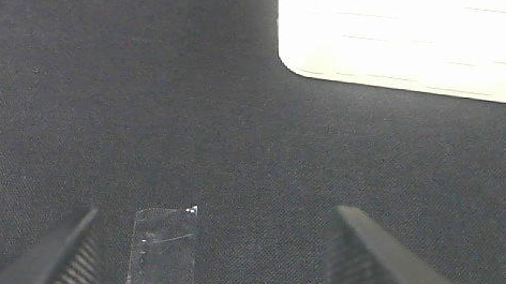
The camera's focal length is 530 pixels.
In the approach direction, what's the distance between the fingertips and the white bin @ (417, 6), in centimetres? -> 27.3cm.
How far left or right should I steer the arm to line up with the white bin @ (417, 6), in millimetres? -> 149mm to the right.
